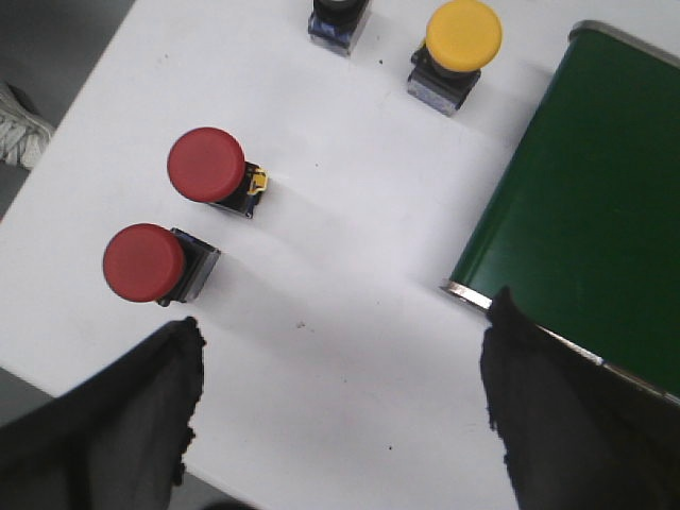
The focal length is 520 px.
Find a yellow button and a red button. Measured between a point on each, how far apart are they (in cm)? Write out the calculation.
Yellow button: at (463, 37), depth ~ 26.3 cm
Red button: at (206, 159), depth ~ 25.9 cm
Offset in the image plane ~ 14.2 cm
Depth offset = 26.3 - 25.9 = 0.4 cm
Distance = sqrt(offset in the image plane**2 + depth offset**2) = sqrt(14.2**2 + 0.4**2) = 14.2 cm
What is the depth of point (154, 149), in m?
0.335
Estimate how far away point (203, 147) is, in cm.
25.9
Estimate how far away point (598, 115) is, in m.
0.266
